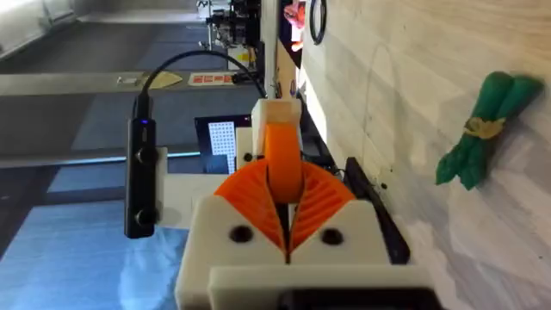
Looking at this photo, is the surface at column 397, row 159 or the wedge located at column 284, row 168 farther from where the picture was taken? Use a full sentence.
Measured from the camera, the farther of the surface at column 397, row 159 and the wedge located at column 284, row 168 is the surface at column 397, row 159.
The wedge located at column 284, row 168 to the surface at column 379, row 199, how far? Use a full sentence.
The surface at column 379, row 199 lies at a distance from the wedge located at column 284, row 168 of about 29.0 centimeters.
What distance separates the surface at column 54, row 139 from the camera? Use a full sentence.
From the viewpoint of this photo, the surface at column 54, row 139 is 321.6 centimeters away.
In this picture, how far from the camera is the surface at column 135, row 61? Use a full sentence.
The surface at column 135, row 61 has a depth from the camera of 482.7 centimeters.
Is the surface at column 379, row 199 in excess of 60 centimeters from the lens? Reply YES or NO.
NO
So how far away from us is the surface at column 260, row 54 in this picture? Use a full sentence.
The estimated depth of the surface at column 260, row 54 from the camera is 294.8 centimeters.
